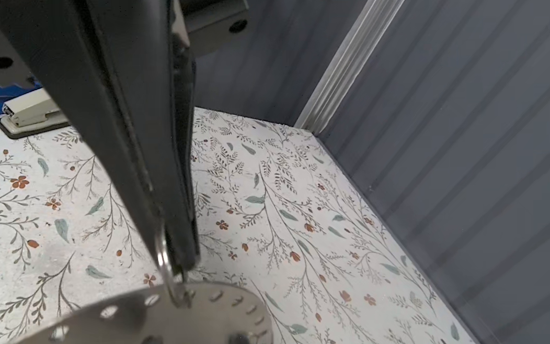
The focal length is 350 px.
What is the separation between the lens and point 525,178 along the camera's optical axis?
1.873 ft

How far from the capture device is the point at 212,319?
10.7 cm

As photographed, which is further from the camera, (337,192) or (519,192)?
(337,192)

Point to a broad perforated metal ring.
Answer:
[62, 339]

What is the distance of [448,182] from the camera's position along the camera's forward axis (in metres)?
0.650

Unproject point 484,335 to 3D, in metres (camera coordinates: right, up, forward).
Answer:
(0.284, -0.214, 0.591)

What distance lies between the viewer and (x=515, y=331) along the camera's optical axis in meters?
0.567

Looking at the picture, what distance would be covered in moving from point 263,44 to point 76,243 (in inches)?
20.42

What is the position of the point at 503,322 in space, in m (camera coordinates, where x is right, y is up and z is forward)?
(0.301, -0.191, 0.578)

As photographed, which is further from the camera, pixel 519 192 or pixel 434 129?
pixel 434 129

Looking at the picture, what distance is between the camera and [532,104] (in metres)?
0.573

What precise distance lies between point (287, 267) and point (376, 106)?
0.427 m

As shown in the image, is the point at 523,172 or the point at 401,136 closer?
the point at 523,172

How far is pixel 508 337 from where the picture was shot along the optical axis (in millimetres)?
573

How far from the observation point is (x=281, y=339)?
38.4 cm

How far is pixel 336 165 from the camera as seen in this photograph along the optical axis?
2.531 ft

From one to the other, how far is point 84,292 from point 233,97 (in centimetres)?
52.8

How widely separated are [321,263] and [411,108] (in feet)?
1.159

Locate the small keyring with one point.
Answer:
(167, 270)
